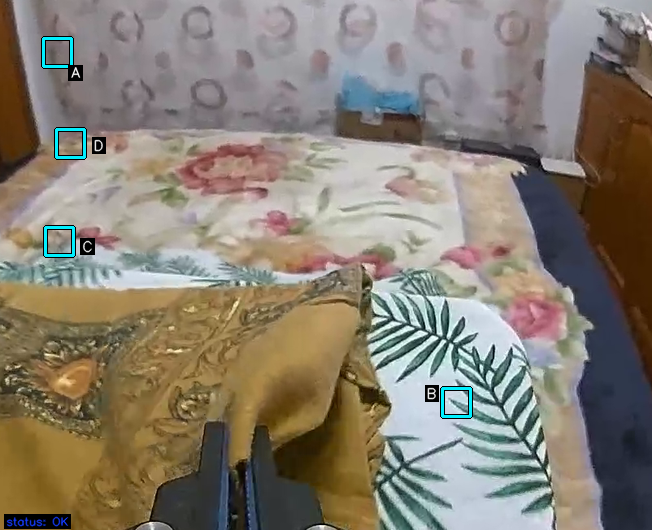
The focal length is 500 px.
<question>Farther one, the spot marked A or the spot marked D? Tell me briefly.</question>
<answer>It would be the spot marked A.</answer>
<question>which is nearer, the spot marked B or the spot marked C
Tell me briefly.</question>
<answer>The spot marked B.</answer>
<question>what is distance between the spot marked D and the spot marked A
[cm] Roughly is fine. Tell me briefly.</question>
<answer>Around 95 cm.</answer>
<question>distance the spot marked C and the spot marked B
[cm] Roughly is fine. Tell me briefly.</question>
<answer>It's about 88 cm.</answer>
